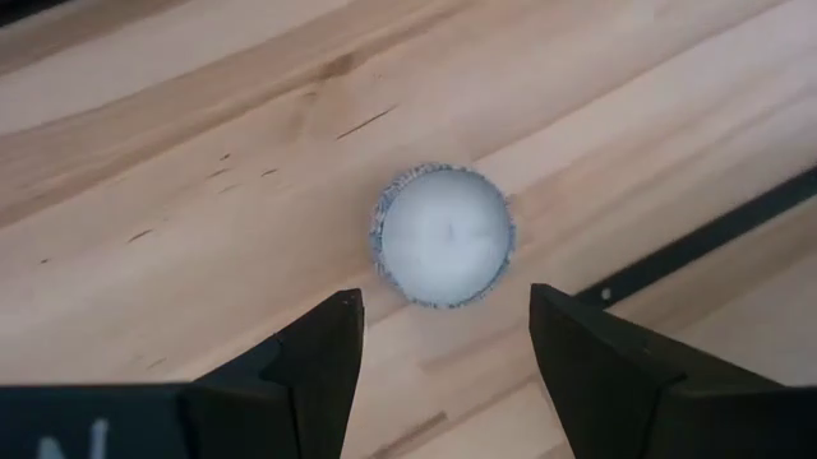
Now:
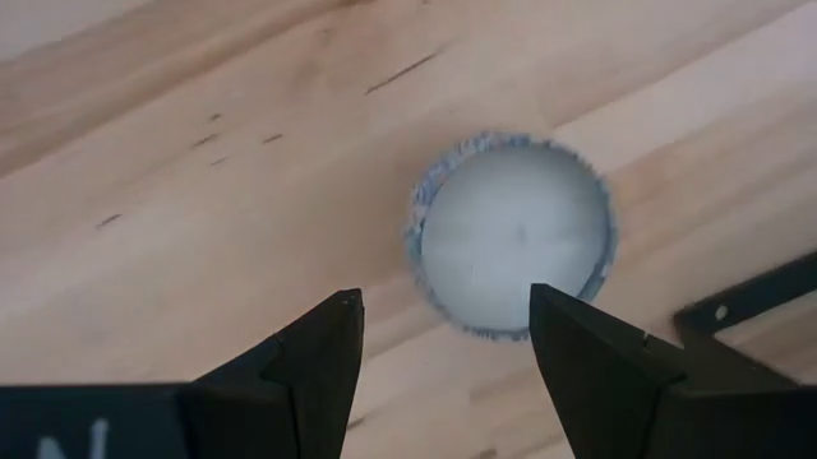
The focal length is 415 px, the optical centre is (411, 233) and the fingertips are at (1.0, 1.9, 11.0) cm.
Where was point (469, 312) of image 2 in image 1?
[417, 288]
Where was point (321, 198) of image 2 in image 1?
[305, 213]
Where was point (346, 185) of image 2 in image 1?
[324, 204]
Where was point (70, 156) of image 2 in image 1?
[112, 186]
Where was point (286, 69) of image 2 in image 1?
[280, 122]
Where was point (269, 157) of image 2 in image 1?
[267, 185]
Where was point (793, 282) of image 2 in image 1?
[653, 268]
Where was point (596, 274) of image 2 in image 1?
[505, 260]
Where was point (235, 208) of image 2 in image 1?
[239, 223]
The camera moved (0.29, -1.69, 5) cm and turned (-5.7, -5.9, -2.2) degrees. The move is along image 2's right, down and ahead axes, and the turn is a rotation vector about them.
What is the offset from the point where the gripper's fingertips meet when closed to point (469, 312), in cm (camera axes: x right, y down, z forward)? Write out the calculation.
Match in image 1: (417, 288)
Lens distortion: small
With the camera's turn undone = (417, 288) rotated by (5.7, 5.9, 2.2) degrees = (458, 248)
Shift in y = 248 - 312 = -64 px
Pixels from centre = 248 - 233 = 15 px
Depth = (focal length * move down - pixels from centre * move ahead) / shift = (415 * (-1.69) - 15 * 5) / (-64) = (-701.35 - 75) / (-64) = -776.35 / (-64) = 12.1 cm
Right of the camera = (x - centre x) * depth / focal length = (469 - 411) * 12.1 / 415 = 1.7 cm
Down from the camera = (y - centre y) * depth / focal length = (312 - 233) * 12.1 / 415 = 2.3 cm
Offset = (right, down, depth) - fingertips = (1.7, 2.3, 12.1) - (1.0, 1.9, 11.0) = (0.7, 0.4, 1.1) cm
If I closed now, would that point be between the fingertips? maybe
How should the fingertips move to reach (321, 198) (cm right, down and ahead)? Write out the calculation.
Match in image 1: (305, 213)
Lens distortion: small
With the camera's turn undone = (305, 213) rotated by (5.7, 5.9, 2.2) degrees = (350, 169)
Shift in x = 350 - 321 = 29 px
Pixels from centre = 350 - 411 = -61 px
Depth = (focal length * move right - pixels from centre * move ahead) / shift = (415 * 0.29 - (-61) * 5) / 29 = (120.35 - (-305)) / 29 = 425.35 / 29 = 14.7 cm
Right of the camera = (x - centre x) * depth / focal length = (321 - 411) * 14.7 / 415 = -3.2 cm
Down from the camera = (y - centre y) * depth / focal length = (198 - 233) * 14.7 / 415 = -1.2 cm
Offset = (right, down, depth) - fingertips = (-3.2, -1.2, 14.7) - (1.0, 1.9, 11.0) = (-4.2, -3.1, 3.7) cm
If I closed now, would that point be between the fingertips? no
